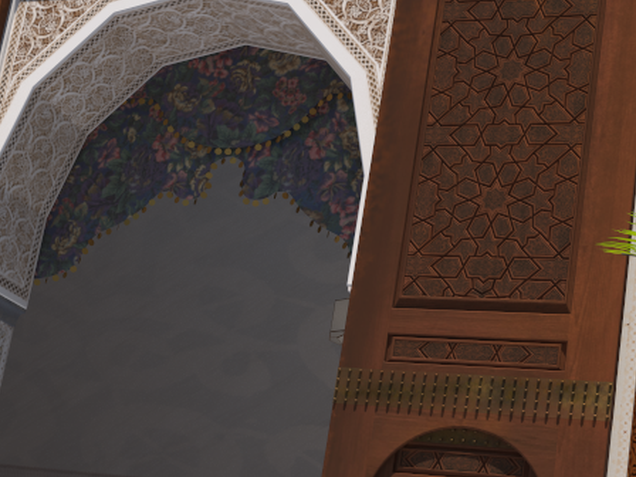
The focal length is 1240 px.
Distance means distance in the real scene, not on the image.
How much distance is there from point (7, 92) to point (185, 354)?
7.90 ft

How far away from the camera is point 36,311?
19.3ft

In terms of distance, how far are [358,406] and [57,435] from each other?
132 inches

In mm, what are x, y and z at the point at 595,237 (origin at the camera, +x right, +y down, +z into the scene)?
(557, -1, 2490)

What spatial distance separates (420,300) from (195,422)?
296cm

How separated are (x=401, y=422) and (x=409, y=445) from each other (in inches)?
2.0

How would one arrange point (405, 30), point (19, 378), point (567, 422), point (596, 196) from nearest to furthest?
point (567, 422) → point (596, 196) → point (405, 30) → point (19, 378)

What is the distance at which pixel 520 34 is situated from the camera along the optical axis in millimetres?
2734

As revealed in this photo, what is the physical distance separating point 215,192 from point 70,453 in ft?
4.43

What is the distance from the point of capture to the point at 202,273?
564cm

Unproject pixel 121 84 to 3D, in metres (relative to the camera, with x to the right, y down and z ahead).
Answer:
(-0.52, -0.40, 3.43)

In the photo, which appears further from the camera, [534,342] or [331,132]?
[331,132]

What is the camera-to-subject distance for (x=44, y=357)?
19.0 ft

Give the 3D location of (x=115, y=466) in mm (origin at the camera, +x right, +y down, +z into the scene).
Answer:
(-890, 1002, 5431)

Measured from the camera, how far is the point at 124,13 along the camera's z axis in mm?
3255

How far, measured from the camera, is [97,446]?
18.0 feet

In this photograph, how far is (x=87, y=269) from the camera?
588 cm

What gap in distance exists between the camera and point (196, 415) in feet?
17.7

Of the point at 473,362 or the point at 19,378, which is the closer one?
the point at 473,362

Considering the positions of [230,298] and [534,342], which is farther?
[230,298]

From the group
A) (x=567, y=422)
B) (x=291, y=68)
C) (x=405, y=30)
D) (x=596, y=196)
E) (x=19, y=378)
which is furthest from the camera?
(x=19, y=378)

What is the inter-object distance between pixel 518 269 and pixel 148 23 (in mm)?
1290

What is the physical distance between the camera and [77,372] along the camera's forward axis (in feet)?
18.6
